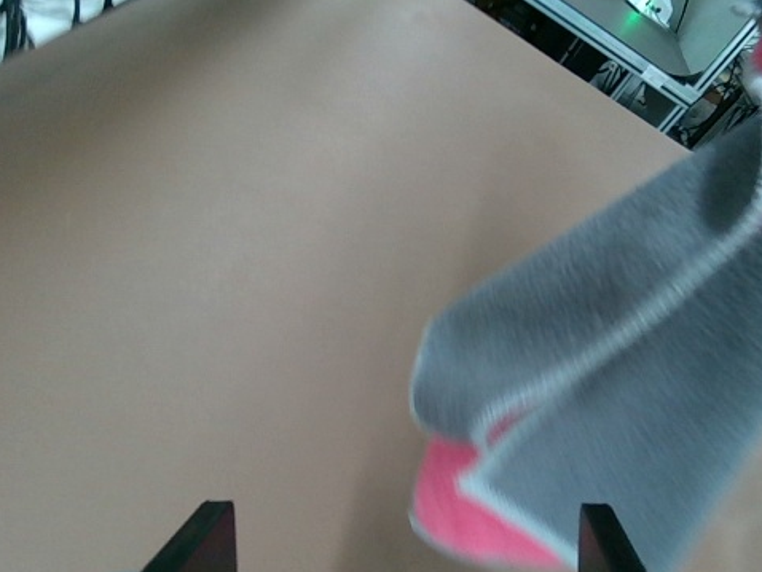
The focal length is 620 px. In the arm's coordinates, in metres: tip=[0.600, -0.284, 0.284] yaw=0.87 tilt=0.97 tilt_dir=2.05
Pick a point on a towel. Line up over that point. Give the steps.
Towel: at (683, 359)
Spot straight below the gripper: below the image
Offset right in the image ≈ 0.080 m
Offset up in the image ≈ 0.053 m
Image right, in the arm's axes = (cos(yaw), sin(yaw)) = (cos(0.87), sin(0.87)) = (0.645, 0.764)
Image up, in the arm's axes = (-sin(yaw), cos(yaw)) = (-0.764, 0.645)
Move = offset right × image right + offset up × image up = 0.080 × (0.645, 0.764) + 0.053 × (-0.764, 0.645) = (0.011, 0.095) m
New position = tip + move = (0.600, -0.284) + (0.011, 0.095) = (0.611, -0.189) m
Length of the move = √(0.011² + 0.095²) = 0.096 m
Lined up to begin with (within 0.02 m)? 0.096 ≥ 0.02, so no
